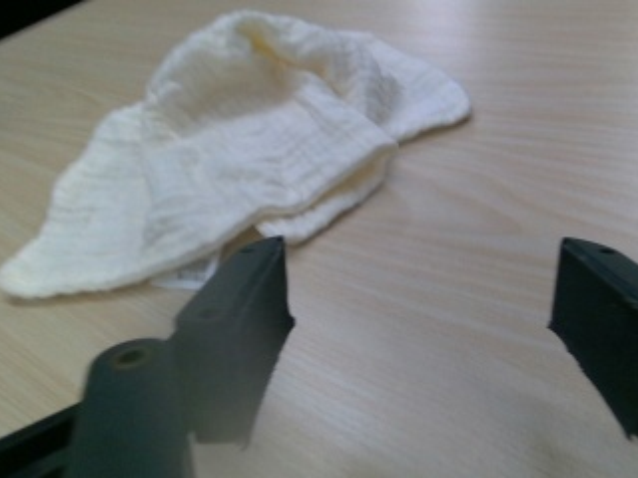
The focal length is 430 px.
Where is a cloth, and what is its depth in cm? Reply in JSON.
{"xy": [238, 150], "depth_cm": 21.9}
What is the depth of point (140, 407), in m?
0.05
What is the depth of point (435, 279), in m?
0.16
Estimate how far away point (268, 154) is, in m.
0.21
